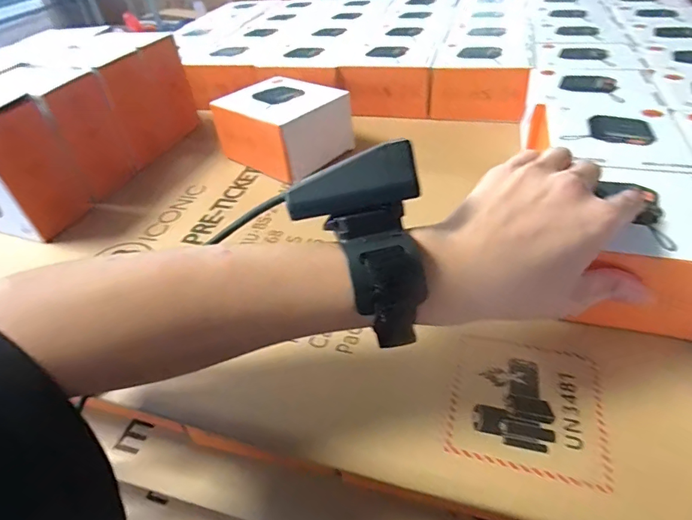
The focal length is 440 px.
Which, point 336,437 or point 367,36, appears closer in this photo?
point 336,437

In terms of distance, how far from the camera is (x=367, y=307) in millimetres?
210

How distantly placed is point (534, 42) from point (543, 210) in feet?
1.385

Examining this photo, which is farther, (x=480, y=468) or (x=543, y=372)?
(x=543, y=372)

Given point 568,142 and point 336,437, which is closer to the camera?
point 336,437

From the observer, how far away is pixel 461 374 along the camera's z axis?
27.0 cm

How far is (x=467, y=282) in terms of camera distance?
21.9 centimetres

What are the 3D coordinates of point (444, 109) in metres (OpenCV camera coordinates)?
(0.118, -0.180, 0.524)

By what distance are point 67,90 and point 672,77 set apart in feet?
1.887

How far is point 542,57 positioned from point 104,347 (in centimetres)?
52.8

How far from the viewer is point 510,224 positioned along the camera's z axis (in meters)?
0.224

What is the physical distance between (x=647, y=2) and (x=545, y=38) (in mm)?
242

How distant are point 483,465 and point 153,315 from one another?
18.2 cm

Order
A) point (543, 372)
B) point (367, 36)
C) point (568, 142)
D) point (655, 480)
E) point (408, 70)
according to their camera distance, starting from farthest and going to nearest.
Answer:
point (367, 36) → point (408, 70) → point (568, 142) → point (543, 372) → point (655, 480)

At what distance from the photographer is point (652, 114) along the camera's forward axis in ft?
1.216

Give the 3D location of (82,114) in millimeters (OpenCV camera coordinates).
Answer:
(-255, -141, 424)

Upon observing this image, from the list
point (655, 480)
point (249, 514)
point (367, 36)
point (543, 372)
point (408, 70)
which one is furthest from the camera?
point (367, 36)

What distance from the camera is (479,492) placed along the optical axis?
0.223 meters

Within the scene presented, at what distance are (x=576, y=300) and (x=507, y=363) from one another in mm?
61

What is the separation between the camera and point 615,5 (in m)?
0.649

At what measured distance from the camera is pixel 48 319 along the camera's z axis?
0.191 m

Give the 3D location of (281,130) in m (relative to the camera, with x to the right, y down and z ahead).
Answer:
(-0.060, -0.120, 0.407)

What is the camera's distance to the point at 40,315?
7.52 inches
